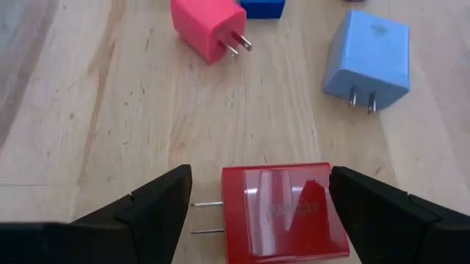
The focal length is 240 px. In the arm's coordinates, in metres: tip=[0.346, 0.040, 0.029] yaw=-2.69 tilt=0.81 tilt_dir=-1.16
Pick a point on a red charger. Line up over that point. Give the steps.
Red charger: at (285, 210)
Spot straight below the gripper: (256, 178)
Error right in the image ≈ 0.014 m
Error up in the image ≈ -0.015 m
Image right, in the arm's axes = (cos(yaw), sin(yaw)) = (cos(-2.69), sin(-2.69)) = (-0.900, -0.436)
Image up, in the arm's axes = (-sin(yaw), cos(yaw)) = (0.436, -0.900)
Move = error right · image right + error up · image up = 0.014 · (-0.900, -0.436) + (-0.015) · (0.436, -0.900) = (-0.019, 0.007) m
New position = tip + move = (0.346, 0.040) + (-0.019, 0.007) = (0.327, 0.047) m
Length of the move = √((-0.019)² + 0.007²) = 0.02025 m
Lined up before the move (within 0.02 m)? 0.02025 ≥ 0.02, so no
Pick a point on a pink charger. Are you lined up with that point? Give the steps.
Pink charger: at (207, 26)
Spot straight below the gripper: (256, 178)
Error right in the image ≈ -0.029 m
Error up in the image ≈ 0.087 m
Image right, in the arm's axes = (cos(yaw), sin(yaw)) = (cos(-2.69), sin(-2.69)) = (-0.900, -0.436)
Image up, in the arm's axes = (-sin(yaw), cos(yaw)) = (0.436, -0.900)
Move = error right · image right + error up · image up = -0.029 · (-0.900, -0.436) + 0.087 · (0.436, -0.900) = (0.064, -0.066) m
New position = tip + move = (0.346, 0.040) + (0.064, -0.066) = (0.410, -0.026) m
Length of the move = √(0.064² + (-0.066)²) = 0.092 m
Lined up (within 0.02 m)? 0.092 ≥ 0.02, so no
